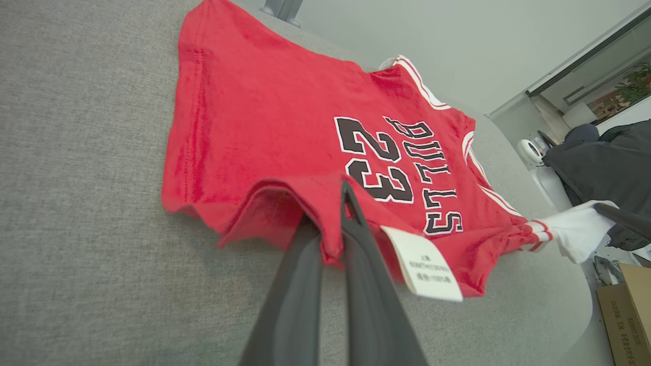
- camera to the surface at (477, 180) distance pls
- 13.4 inches
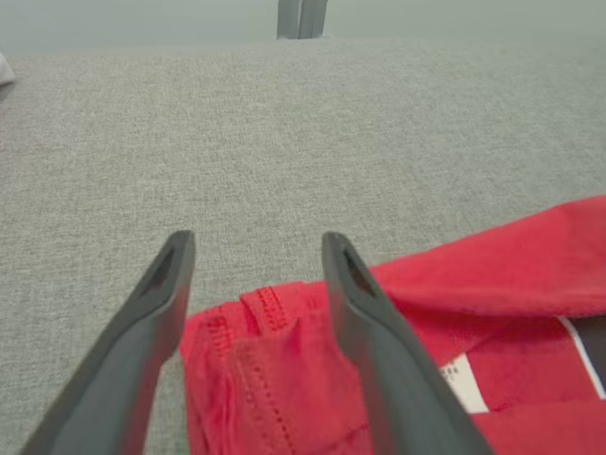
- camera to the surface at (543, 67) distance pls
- 12.4 inches
